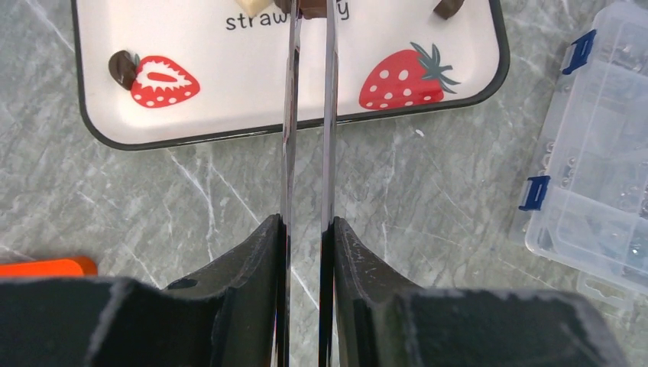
How far does the camera sit from point x=213, y=134 in centimeters? Roughly is fine. Answer in JSON.

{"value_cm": 27}

Tell me how far it is between point x=177, y=238 and the tray at x=475, y=47. [centimeters] Roughly is fine. Answer in JSON.

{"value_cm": 30}

Camera-to-tray at x=475, y=47 range in centimeters? Roughly is fine. Answer in JSON.

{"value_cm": 28}

For the log: distance between point x=213, y=134 and point x=526, y=275 in centimeters? Roughly is fine. Answer in JSON.

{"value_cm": 28}

